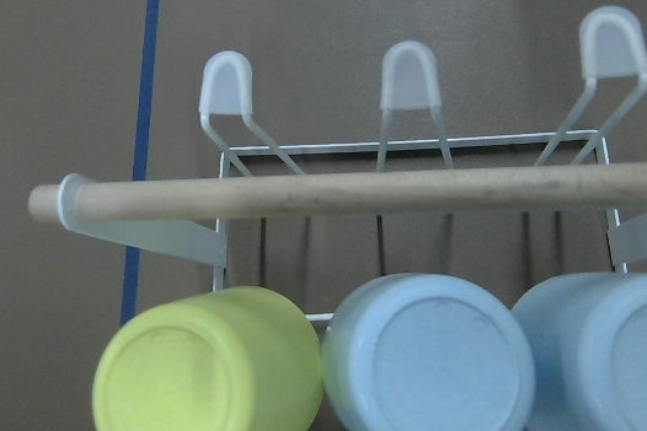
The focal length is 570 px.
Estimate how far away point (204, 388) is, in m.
0.180
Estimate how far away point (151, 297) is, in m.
0.360
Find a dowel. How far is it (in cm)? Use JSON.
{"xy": [646, 184], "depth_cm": 15.9}
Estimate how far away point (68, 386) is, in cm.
35.4
